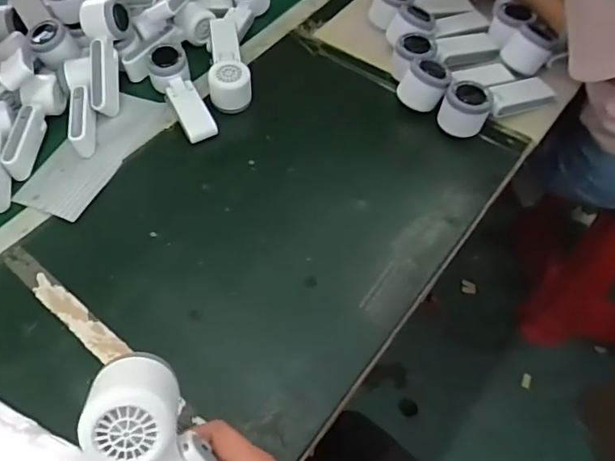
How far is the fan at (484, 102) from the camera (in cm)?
67.4
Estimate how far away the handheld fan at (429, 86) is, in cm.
69.3
